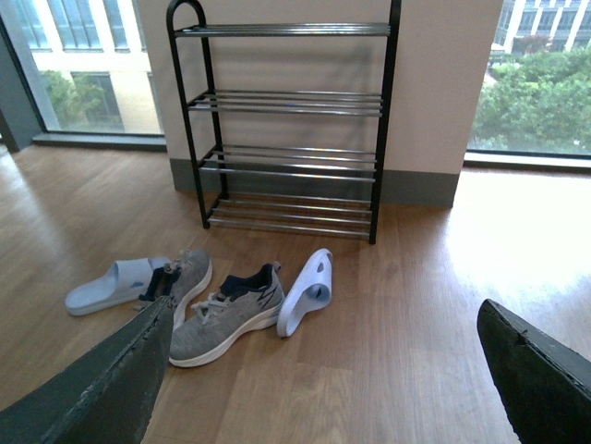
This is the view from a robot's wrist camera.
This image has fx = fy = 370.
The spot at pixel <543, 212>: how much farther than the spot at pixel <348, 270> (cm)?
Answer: 21.6
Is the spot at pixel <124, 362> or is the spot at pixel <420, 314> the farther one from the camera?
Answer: spot at pixel <420, 314>
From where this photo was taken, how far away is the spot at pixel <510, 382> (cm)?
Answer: 8.5
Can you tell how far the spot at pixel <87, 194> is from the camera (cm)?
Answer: 128.6
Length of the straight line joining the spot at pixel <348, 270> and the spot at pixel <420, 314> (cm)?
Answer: 20.0
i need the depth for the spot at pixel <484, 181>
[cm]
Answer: 130.9
